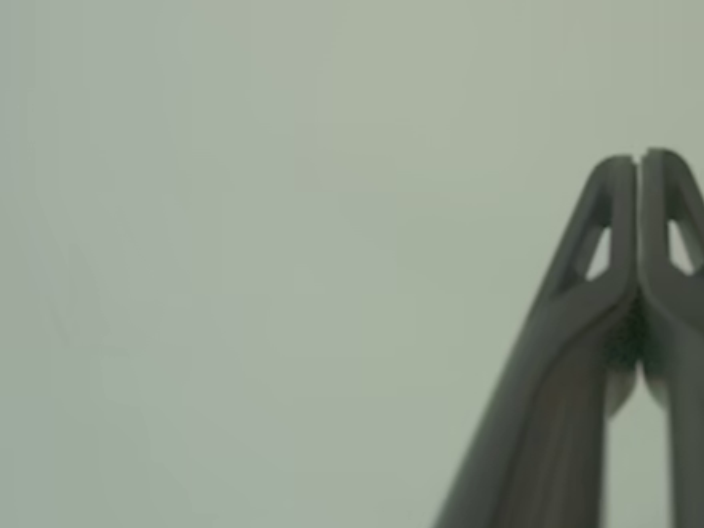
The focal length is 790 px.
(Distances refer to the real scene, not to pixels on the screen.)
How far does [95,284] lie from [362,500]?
15.62 inches

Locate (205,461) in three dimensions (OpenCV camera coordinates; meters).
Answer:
(-0.138, 0.199, 0.932)

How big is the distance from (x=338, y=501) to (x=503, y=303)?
1.169 feet

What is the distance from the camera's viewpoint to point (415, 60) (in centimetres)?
57.6

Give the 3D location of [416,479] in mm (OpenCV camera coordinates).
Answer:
(77, 238, 943)

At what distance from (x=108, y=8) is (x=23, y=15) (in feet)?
0.174

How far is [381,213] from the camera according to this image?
2.240 feet

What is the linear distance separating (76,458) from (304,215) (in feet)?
1.323

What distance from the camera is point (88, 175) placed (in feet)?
2.225

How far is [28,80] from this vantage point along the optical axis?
621 millimetres

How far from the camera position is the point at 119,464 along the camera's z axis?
0.942 metres

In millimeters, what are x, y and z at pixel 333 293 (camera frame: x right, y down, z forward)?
(-12, 25, 753)

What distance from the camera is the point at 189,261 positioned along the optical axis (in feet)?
2.409

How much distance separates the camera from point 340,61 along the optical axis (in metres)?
0.586

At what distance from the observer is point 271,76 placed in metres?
0.600

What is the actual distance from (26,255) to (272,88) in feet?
0.858

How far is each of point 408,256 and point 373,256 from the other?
3.0 centimetres

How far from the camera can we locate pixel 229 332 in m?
0.792
